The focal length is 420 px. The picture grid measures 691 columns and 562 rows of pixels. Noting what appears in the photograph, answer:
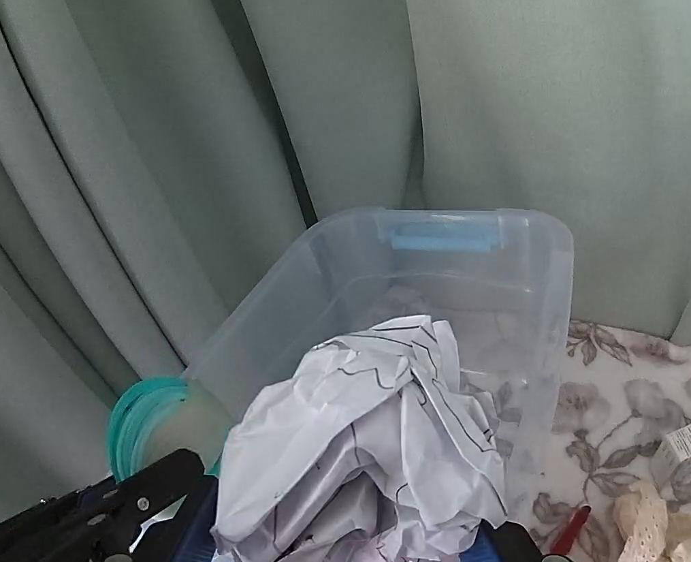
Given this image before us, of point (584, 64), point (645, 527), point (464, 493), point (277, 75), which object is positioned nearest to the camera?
point (464, 493)

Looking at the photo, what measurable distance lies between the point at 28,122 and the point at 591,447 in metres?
0.472

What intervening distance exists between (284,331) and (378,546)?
9.56 inches

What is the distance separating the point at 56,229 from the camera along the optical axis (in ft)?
0.757

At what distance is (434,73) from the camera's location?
297 mm

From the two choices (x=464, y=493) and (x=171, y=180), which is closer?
(x=464, y=493)

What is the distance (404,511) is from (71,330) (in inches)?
11.25

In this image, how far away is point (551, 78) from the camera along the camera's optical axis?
24.4 centimetres

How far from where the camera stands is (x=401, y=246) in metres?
0.348

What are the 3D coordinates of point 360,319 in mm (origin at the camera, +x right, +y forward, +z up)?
(14, 399, -37)

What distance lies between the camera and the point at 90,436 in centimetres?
24.6

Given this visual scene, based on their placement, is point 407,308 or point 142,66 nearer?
point 142,66

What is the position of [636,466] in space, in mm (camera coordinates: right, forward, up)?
(236, 250, -132)

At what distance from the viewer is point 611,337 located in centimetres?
35.3

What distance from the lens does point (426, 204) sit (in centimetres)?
42.6

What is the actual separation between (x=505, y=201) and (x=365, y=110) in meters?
0.146

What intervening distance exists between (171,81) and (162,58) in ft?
0.079

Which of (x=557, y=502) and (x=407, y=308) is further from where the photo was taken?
(x=407, y=308)

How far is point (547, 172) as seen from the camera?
0.295 meters

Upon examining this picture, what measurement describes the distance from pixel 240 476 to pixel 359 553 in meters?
0.037

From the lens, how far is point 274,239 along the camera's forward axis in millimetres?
433

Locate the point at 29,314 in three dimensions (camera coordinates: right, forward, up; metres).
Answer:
(-0.202, 0.214, -0.010)

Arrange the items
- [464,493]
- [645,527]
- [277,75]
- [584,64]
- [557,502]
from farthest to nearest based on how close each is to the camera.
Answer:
[277,75] > [557,502] > [584,64] > [645,527] > [464,493]
